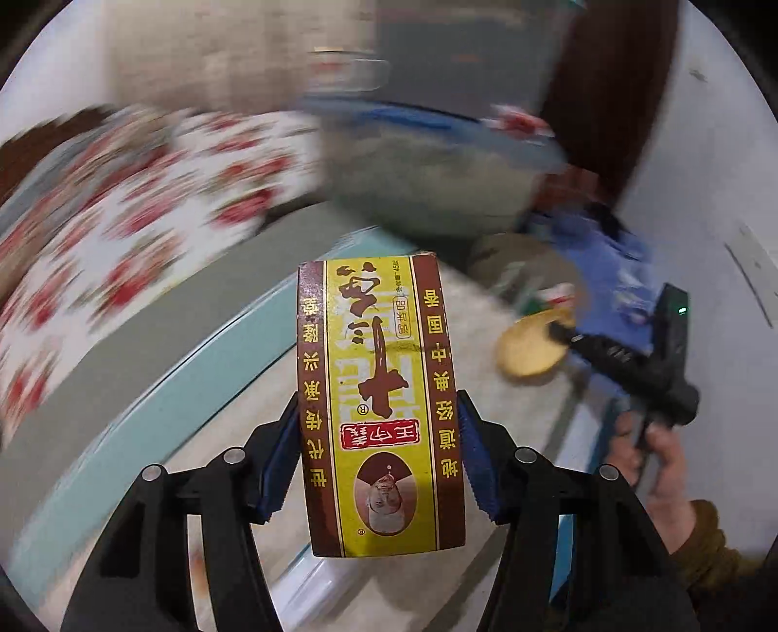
The yellow-and-brown box near x=382, y=462 has a width of 0.056 m.
Measured in 3D, the distance from the floral quilt near x=187, y=187 to the yellow-and-brown box near x=382, y=462 is 0.937 m.
